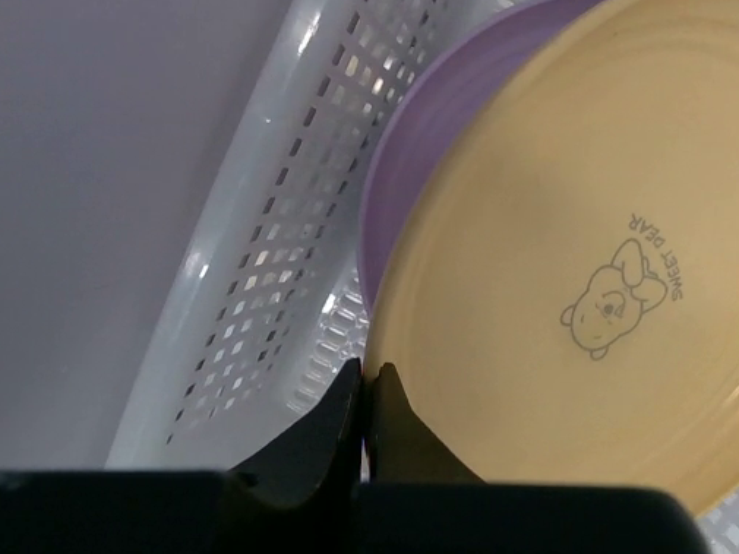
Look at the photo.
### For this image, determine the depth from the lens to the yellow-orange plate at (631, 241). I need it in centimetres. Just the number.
17

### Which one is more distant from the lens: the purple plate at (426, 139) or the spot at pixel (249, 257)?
purple plate at (426, 139)

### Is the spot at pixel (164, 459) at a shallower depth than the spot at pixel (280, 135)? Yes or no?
no

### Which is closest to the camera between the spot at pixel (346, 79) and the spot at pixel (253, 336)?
spot at pixel (346, 79)

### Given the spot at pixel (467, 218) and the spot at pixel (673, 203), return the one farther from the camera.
spot at pixel (673, 203)

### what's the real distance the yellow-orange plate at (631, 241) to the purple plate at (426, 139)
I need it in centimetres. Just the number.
10

